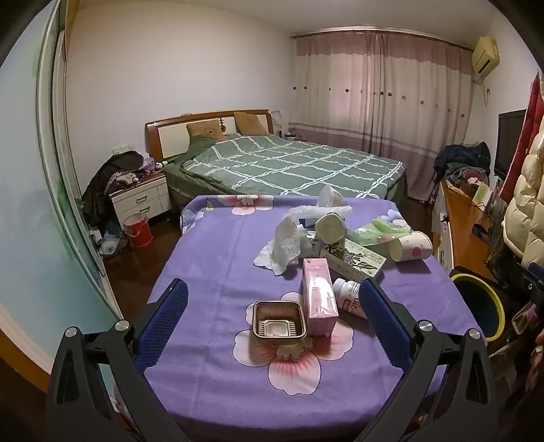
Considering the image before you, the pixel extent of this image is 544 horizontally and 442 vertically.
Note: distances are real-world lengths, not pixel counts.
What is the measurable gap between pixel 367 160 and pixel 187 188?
5.664 feet

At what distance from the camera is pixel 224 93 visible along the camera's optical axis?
2317 millimetres

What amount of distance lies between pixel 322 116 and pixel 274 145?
1.230 m

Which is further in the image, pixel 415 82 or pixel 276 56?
pixel 276 56

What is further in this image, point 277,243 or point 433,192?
point 433,192

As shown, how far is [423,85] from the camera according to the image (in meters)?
1.776

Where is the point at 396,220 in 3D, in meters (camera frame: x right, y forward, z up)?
(0.367, 0.528, 0.012)

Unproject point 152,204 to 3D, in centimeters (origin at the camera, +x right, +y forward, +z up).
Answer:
(-111.2, 175.1, 19.1)

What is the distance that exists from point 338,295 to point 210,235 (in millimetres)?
328

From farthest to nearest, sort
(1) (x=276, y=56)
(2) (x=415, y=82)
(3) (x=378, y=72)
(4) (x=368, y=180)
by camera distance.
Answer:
(1) (x=276, y=56)
(3) (x=378, y=72)
(2) (x=415, y=82)
(4) (x=368, y=180)

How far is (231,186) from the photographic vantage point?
50.55 inches

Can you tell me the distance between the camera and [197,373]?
21.1cm

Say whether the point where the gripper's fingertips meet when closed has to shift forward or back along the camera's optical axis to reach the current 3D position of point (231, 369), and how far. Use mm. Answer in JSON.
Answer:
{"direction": "forward", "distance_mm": 91}

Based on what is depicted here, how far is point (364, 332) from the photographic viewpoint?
0.855 ft

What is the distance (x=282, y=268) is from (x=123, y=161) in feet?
6.080

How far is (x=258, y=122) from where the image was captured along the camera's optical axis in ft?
8.680

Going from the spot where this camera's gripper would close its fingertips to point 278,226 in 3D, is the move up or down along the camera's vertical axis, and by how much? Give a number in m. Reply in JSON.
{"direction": "up", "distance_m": 0.030}

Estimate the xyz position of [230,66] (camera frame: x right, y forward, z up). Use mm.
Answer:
(-536, 2186, 2125)

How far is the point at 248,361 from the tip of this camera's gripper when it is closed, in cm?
18.0

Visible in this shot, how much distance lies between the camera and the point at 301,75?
288.8cm

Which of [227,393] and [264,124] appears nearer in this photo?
[227,393]

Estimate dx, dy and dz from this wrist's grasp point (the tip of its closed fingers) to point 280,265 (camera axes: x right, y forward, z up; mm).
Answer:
(20, 258, -43)

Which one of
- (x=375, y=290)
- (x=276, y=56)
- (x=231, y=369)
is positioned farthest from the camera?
(x=276, y=56)

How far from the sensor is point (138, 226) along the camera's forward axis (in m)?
1.510

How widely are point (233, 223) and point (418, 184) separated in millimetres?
2899

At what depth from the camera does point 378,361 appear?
0.216 m

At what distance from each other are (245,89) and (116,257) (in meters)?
2.640
